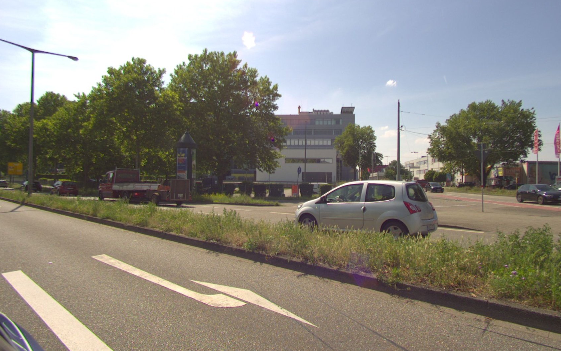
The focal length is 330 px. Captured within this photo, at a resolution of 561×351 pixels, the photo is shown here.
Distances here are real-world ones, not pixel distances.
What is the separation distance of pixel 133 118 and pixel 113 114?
385 centimetres

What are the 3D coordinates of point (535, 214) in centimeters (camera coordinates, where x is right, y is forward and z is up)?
(1318, 1689, -194)

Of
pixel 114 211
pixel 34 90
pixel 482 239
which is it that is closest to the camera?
pixel 482 239

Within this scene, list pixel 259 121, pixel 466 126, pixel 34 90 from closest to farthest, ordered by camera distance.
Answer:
pixel 34 90 < pixel 259 121 < pixel 466 126

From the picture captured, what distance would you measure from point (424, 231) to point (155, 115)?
28.3m

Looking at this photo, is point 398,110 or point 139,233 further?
point 398,110

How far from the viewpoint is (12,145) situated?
1925 inches

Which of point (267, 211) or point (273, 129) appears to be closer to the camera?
point (267, 211)

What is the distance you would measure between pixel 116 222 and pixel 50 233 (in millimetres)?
1658

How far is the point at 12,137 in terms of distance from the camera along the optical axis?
5895 centimetres

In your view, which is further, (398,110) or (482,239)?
(398,110)

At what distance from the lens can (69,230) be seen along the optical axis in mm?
9818

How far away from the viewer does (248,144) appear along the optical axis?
38.5 m

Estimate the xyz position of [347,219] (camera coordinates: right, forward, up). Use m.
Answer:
(1.60, 7.87, -1.01)

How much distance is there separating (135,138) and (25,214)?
62.0ft

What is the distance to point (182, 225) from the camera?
816cm

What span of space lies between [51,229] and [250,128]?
25856 millimetres

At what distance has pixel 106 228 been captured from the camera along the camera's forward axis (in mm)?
10024

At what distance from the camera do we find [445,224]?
6439 mm

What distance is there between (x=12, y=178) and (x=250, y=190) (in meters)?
70.0

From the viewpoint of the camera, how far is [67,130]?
3989 centimetres

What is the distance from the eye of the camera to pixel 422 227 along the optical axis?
6.76m

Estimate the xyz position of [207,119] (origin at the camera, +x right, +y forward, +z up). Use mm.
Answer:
(-8822, 40340, 6600)
